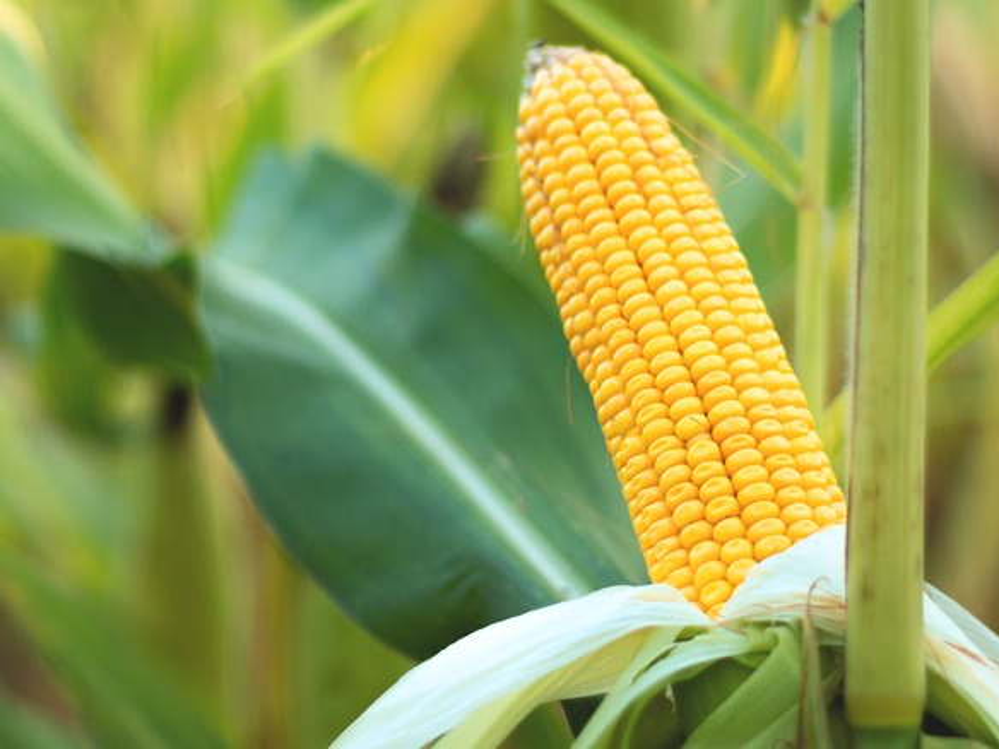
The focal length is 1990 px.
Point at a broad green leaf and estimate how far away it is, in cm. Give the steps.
Position in the image: (406, 409)
Edges: (248, 187), (543, 604)
Apparent size = sqrt((543 - 248)^2 + (604 - 187)^2) = 511 px
True size: about 17.7 cm
Depth = focal length * true size / apparent size = 1990 * 17.7 / 511 = 68.9 cm
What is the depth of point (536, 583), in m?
0.62
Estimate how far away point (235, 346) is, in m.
0.72
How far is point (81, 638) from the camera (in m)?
0.80
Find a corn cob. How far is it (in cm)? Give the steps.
Position in the image: (666, 330)
Edges: (558, 48), (753, 561)
Apparent size = sqrt((753 - 558)^2 + (561 - 48)^2) = 549 px
True size: about 14.7 cm
Depth = focal length * true size / apparent size = 1990 * 14.7 / 549 = 53.3 cm
